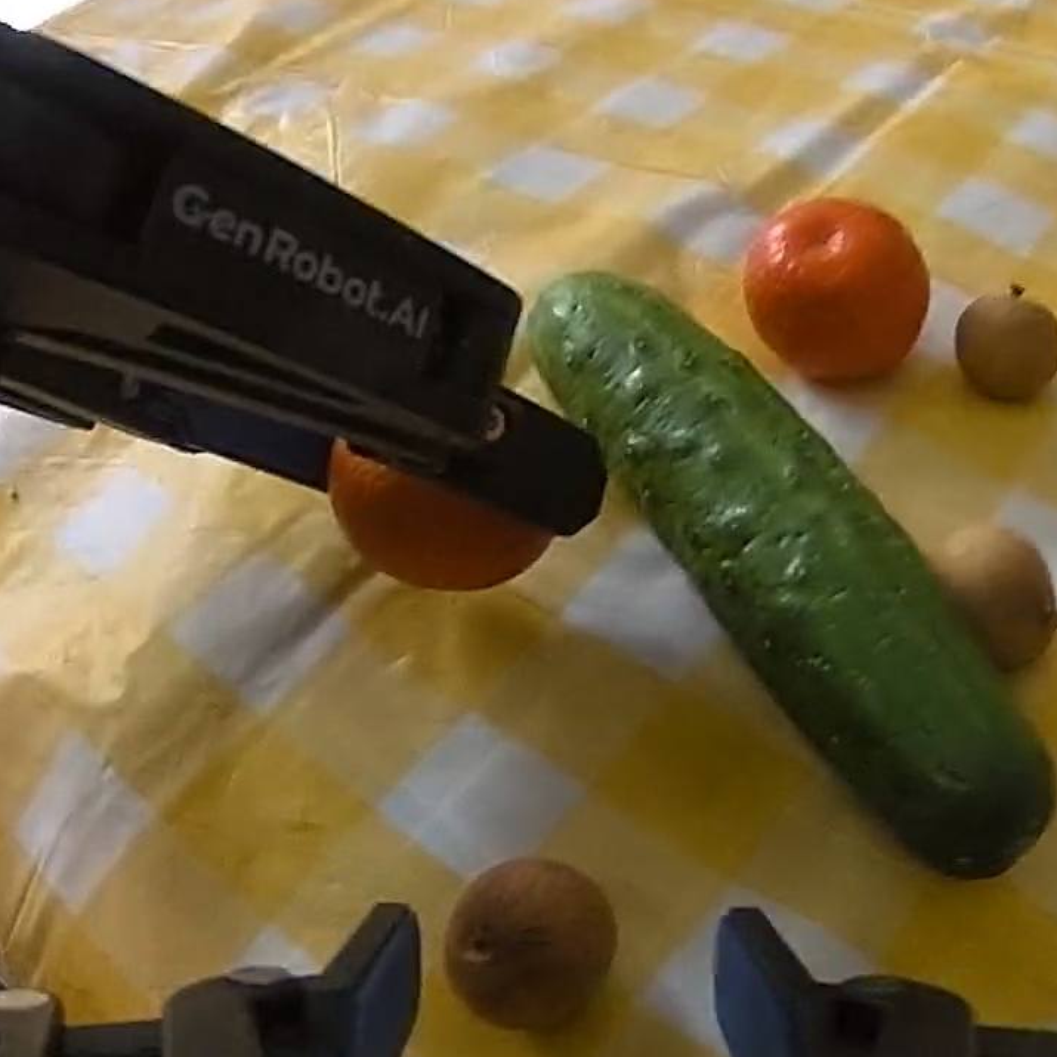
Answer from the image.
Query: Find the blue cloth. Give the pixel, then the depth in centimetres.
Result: Not in frame
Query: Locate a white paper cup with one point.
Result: Not in the image
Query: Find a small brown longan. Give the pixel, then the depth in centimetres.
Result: x=1010, y=348, 22.9 centimeters
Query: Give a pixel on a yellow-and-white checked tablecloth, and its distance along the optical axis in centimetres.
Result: x=884, y=15, 35.8 centimeters
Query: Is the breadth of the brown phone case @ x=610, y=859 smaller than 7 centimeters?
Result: No brown phone case visible
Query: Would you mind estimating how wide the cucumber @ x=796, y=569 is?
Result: About 3.6 centimeters
